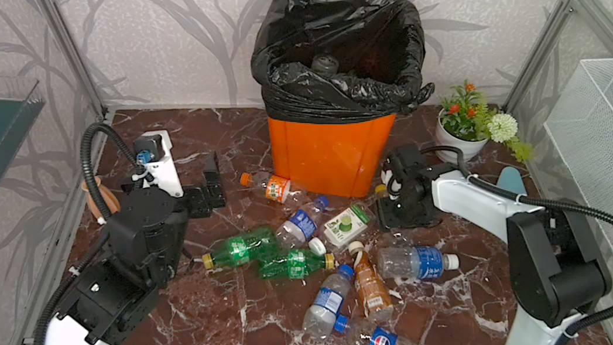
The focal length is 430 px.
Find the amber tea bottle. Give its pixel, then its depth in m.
(366, 276), 0.859 m
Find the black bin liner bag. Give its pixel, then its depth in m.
(329, 57), 1.038 m
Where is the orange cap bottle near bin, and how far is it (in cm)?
(280, 190), 99.2 cm
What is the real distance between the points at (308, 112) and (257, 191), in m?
0.29
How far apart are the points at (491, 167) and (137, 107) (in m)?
0.98
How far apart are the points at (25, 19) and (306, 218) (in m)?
0.75
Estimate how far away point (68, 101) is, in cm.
112.3
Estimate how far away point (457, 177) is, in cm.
68.1
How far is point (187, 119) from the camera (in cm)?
121.7
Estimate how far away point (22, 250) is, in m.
0.93
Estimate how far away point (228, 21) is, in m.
1.06
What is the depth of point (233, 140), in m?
1.16
